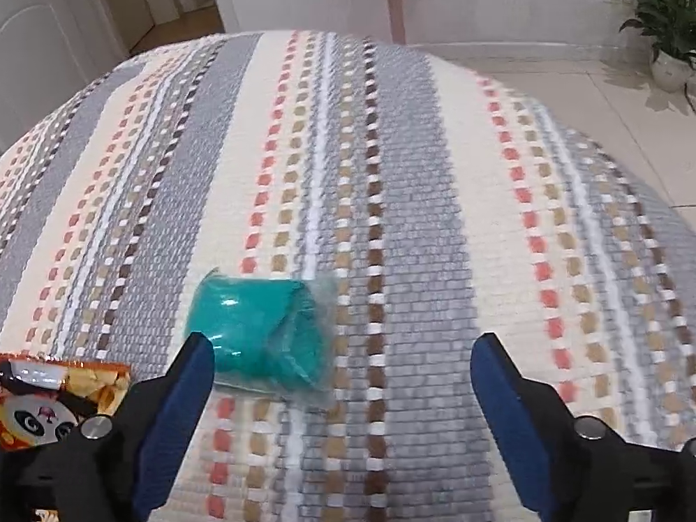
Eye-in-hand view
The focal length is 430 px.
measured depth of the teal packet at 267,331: 0.138 metres.
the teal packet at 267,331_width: 0.053 metres.
